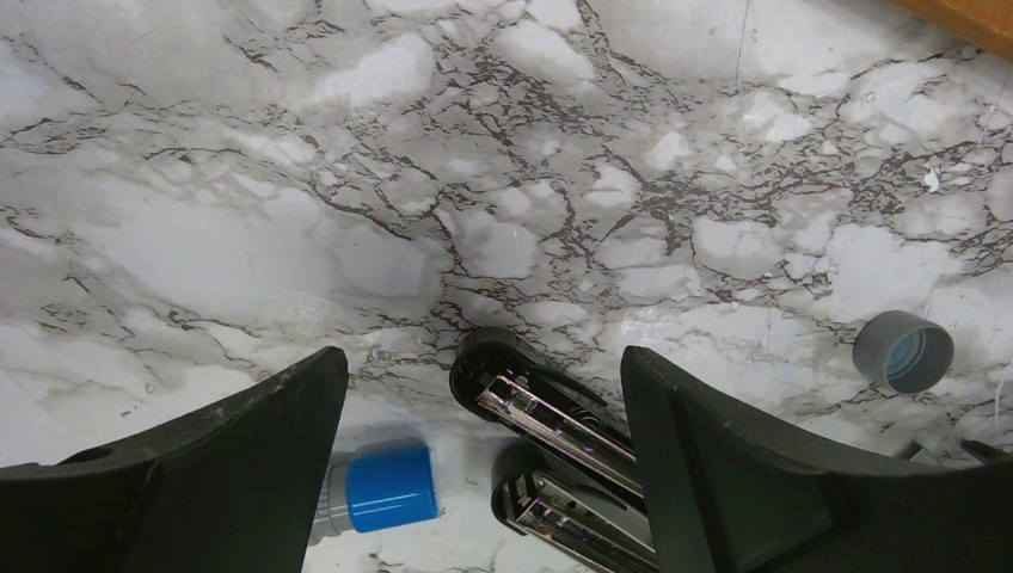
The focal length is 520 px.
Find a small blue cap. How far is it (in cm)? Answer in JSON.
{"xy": [392, 494], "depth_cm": 18.8}
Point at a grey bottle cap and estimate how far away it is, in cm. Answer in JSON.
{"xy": [902, 355], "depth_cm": 22.3}
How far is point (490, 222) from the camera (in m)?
0.19
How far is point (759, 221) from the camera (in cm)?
20.0
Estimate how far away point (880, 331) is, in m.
0.21
